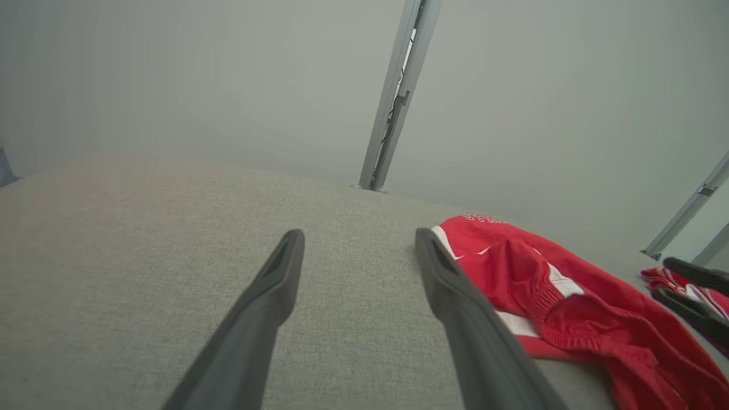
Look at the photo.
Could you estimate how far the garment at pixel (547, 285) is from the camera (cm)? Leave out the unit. 23
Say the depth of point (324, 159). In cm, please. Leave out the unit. 71
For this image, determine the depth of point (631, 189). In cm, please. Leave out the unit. 78
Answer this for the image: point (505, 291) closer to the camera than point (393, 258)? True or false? true
